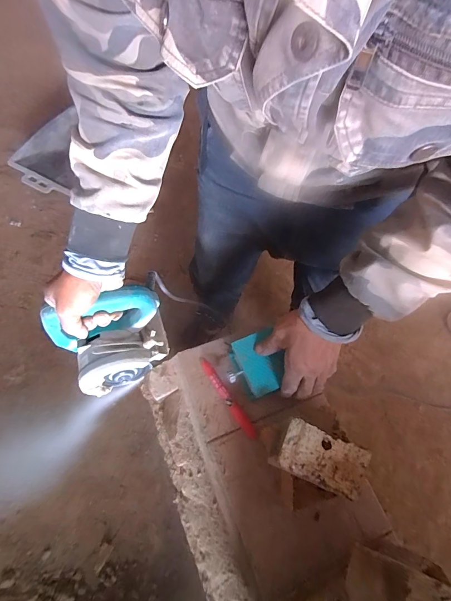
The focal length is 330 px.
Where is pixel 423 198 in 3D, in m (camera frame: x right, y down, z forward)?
(0.196, -0.100, 0.324)

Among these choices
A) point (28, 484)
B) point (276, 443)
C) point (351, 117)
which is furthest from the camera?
point (28, 484)

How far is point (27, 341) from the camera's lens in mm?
1188

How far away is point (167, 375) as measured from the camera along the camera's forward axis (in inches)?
21.50

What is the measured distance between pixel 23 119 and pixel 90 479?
1.923 m

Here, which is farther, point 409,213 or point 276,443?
point 276,443

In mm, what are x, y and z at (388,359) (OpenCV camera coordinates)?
(629, 226, 1263)

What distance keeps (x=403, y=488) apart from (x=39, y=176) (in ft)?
6.019

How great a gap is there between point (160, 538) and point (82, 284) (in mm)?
912

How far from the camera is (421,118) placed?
19.2cm

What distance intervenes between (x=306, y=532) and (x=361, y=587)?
160 mm

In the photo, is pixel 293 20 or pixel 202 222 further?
pixel 202 222

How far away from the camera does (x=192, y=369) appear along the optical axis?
0.536m

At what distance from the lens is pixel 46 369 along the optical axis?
3.744ft

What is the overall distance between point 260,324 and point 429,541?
2.831 feet

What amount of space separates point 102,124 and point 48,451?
104.7 cm

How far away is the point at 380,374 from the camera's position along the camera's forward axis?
4.063ft

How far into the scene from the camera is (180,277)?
4.596 feet

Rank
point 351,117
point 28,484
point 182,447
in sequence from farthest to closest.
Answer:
point 28,484 → point 182,447 → point 351,117

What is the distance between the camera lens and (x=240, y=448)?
0.486 metres

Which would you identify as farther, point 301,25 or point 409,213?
point 409,213

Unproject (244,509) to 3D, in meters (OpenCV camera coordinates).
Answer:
(0.027, 0.291, 0.456)

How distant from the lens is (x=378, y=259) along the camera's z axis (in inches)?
13.63
